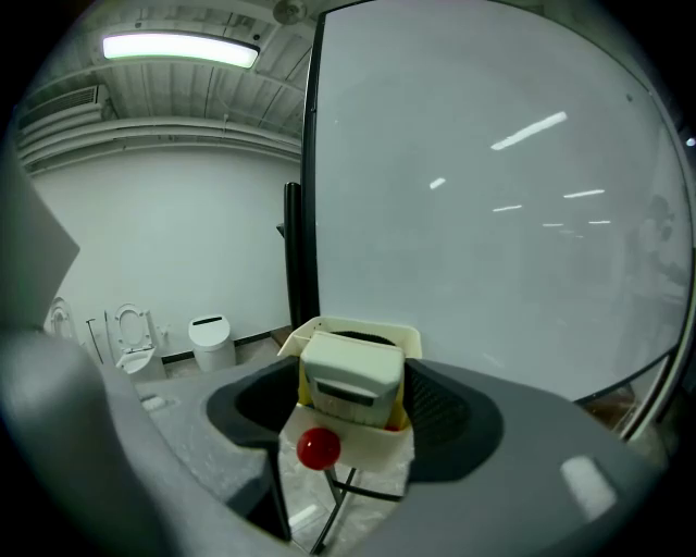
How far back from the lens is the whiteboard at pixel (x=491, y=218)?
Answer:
About 0.121 m from the camera.
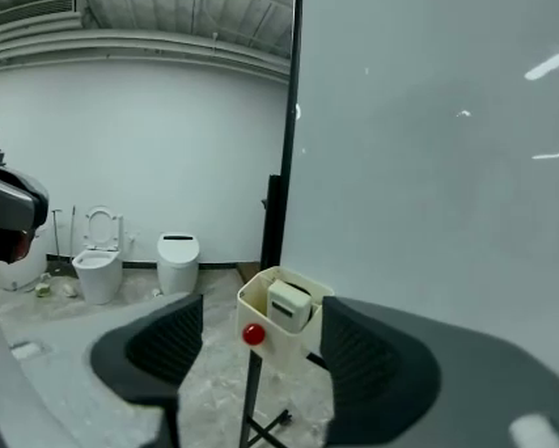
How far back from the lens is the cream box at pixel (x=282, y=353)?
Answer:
About 0.250 m from the camera.
